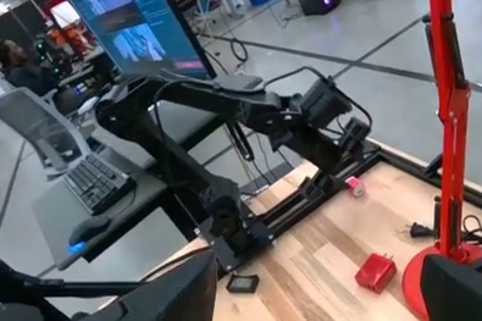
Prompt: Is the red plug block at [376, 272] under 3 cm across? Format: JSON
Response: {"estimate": false}

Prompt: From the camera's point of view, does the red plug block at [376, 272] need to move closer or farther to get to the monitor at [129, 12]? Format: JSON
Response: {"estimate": "farther"}

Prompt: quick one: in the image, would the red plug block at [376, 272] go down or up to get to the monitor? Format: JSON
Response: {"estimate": "up"}

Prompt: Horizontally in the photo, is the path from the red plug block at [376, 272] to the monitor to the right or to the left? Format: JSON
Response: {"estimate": "left"}

